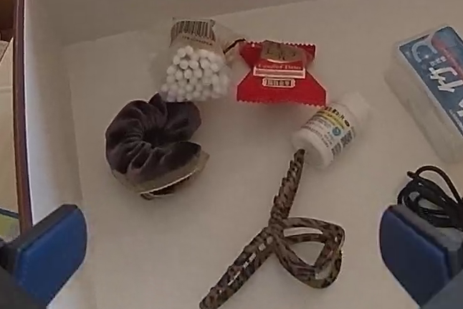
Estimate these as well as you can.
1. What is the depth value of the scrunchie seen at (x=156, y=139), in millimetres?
Approx. 303 mm
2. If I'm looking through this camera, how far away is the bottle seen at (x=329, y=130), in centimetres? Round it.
Approx. 31 cm
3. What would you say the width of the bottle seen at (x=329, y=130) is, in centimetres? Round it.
Approx. 3 cm
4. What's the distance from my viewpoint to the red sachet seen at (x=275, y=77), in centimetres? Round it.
Approx. 32 cm
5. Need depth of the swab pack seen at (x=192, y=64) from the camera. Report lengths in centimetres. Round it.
Approx. 29 cm
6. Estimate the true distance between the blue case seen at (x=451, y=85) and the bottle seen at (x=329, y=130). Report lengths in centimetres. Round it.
Approx. 9 cm
